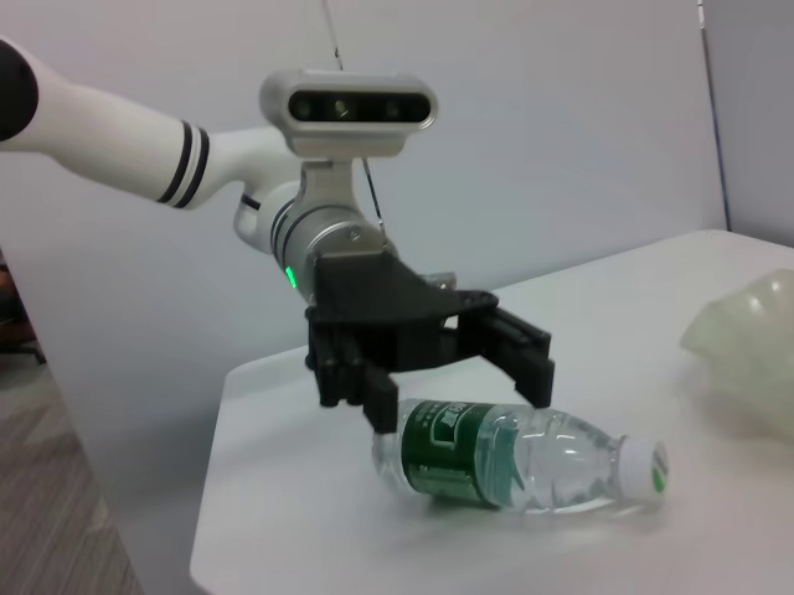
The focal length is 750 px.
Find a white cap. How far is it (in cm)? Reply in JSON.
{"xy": [643, 465], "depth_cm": 39.1}
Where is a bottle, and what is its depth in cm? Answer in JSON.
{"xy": [516, 458], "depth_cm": 42.1}
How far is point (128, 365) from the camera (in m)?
0.852
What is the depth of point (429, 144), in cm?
83.8
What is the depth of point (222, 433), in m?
0.674
